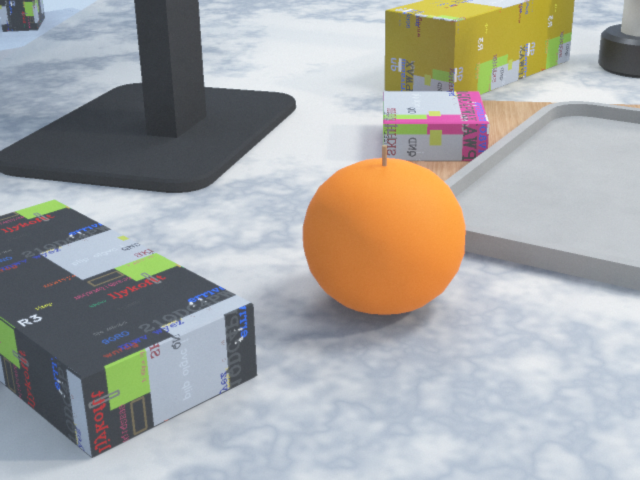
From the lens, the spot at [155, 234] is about twenty-three inches away.
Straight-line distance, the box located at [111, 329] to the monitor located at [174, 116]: thirteen inches.
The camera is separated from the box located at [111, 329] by sixteen inches.
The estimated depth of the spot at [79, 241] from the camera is nineteen inches.
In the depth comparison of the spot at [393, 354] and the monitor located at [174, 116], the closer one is the spot at [393, 354].
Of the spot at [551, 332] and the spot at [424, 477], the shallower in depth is the spot at [424, 477].
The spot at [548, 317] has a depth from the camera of nineteen inches.
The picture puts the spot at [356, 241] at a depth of eighteen inches.
